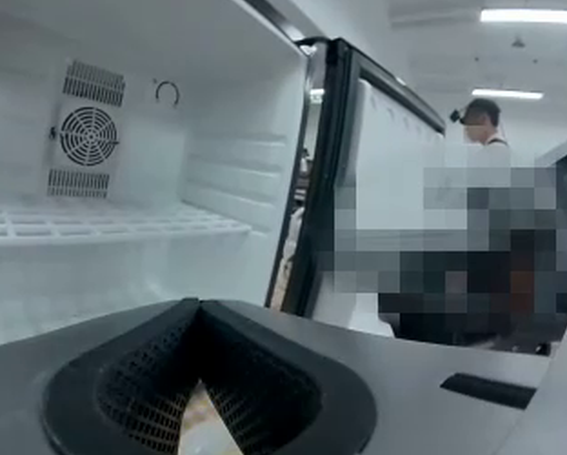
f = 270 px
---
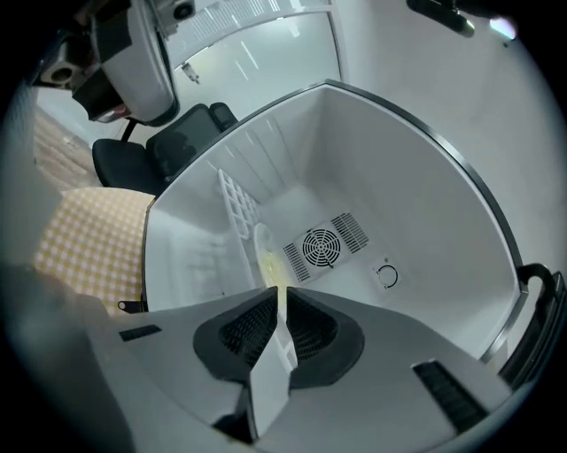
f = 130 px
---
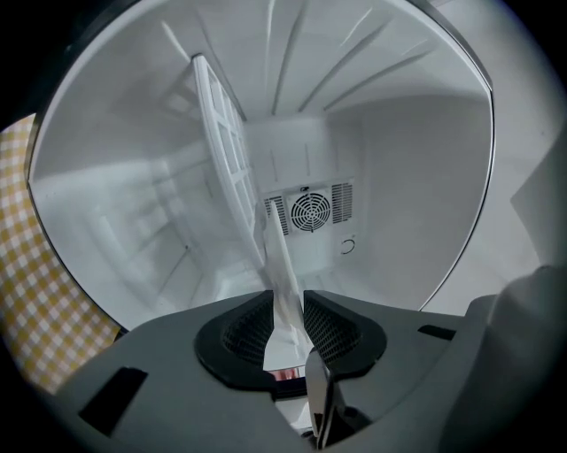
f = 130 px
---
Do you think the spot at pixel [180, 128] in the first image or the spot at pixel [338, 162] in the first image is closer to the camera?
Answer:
The spot at pixel [338, 162] in the first image
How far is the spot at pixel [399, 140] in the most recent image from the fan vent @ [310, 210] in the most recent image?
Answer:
19.4 centimeters
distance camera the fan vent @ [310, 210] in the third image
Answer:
26.1 centimeters
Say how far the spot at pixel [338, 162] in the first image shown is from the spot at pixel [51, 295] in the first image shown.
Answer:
42.6 centimeters
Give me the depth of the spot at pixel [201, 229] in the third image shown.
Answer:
24.7 centimeters
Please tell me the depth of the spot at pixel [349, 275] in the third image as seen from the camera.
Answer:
31.1 centimeters
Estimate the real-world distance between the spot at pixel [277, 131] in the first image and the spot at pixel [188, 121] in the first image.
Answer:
17.3 centimeters
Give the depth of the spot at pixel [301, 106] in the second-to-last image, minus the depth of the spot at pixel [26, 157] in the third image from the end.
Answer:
-4.5 centimeters
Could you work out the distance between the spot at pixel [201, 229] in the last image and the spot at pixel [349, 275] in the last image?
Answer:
35.9 centimeters
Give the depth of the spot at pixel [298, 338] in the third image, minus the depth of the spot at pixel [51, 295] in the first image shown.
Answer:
-9.4 centimeters
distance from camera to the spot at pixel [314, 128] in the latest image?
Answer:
19.7 centimeters
